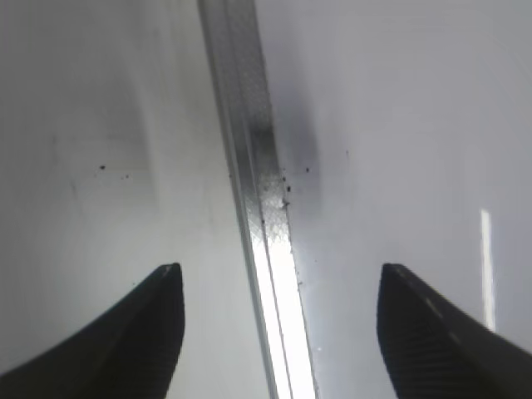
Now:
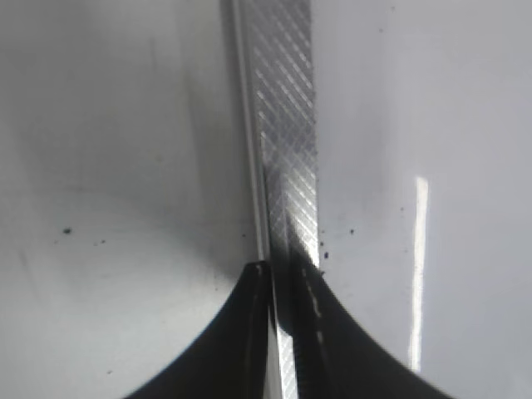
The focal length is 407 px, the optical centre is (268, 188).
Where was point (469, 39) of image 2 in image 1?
[381, 35]
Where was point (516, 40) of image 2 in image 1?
[419, 34]
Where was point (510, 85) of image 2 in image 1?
[421, 66]
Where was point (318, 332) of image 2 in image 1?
on the gripper
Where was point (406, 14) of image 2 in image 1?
[332, 21]
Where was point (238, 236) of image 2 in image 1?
[226, 185]
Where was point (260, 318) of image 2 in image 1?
on the gripper
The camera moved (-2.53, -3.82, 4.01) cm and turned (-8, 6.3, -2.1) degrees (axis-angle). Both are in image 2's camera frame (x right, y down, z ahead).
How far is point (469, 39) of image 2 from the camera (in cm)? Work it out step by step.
Match in image 1: (381, 35)
Lens distortion: small
Corrected for the turn = (381, 35) rotated by (8, -6.3, 2.1) degrees = (346, -25)
Shift in x = 346 - 469 = -123 px
Pixels from centre = 346 - 268 = 78 px
Depth = (focal length × move right - pixels from centre × move ahead) / shift = (407 × (-2.53) - 78 × 4.01) / (-123) = (-1029.71 - 312.78) / (-123) = -1342.49 / (-123) = 10.9 cm
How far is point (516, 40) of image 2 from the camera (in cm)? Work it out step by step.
Match in image 1: (419, 34)
Lens distortion: small
Corrected for the turn = (419, 34) rotated by (8, -6.3, 2.1) degrees = (384, -23)
Shift in x = 384 - 516 = -132 px
Pixels from centre = 384 - 268 = 116 px
Depth = (focal length × move right - pixels from centre × move ahead) / shift = (407 × (-2.53) - 116 × 4.01) / (-132) = (-1029.71 - 465.16) / (-132) = -1494.87 / (-132) = 11.3 cm
